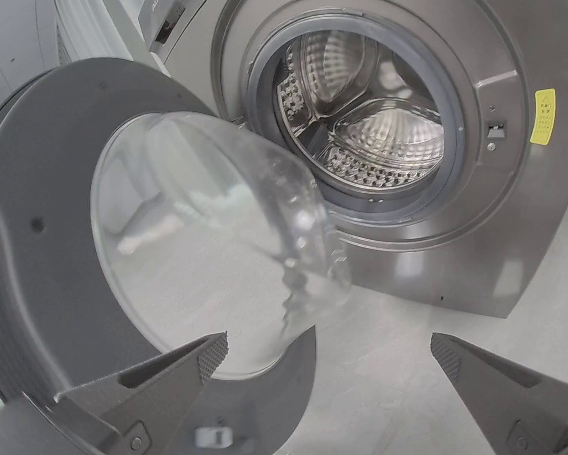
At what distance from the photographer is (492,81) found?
115mm

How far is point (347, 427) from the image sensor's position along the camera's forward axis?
385mm

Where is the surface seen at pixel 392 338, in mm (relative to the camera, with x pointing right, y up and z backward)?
(265, -285, -476)

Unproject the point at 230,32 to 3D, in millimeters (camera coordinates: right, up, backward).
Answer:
(-83, 258, -237)

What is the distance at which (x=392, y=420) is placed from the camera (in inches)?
13.65

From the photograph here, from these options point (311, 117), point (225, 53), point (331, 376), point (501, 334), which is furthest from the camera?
point (311, 117)

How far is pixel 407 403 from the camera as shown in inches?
13.98

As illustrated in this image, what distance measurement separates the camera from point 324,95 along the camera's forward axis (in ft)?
1.729

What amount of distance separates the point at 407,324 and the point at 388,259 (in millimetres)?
219

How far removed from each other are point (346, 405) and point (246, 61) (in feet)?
2.298

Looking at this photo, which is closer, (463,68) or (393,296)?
(463,68)

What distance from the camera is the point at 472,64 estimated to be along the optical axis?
0.119 m

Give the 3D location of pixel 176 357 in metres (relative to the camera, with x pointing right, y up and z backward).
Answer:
(-0.040, -0.046, -0.071)

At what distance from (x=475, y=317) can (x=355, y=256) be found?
34.2cm

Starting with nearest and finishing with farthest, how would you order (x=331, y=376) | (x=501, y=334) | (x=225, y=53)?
(x=225, y=53), (x=501, y=334), (x=331, y=376)

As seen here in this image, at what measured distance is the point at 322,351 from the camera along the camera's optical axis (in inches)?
21.84

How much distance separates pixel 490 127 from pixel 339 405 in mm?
609

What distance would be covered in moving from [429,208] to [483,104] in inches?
6.12

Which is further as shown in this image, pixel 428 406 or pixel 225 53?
pixel 428 406

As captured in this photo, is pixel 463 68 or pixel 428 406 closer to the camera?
pixel 463 68

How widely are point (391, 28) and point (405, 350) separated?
0.603 meters

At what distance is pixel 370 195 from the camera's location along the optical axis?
1.274 ft

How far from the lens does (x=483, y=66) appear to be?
0.113 meters
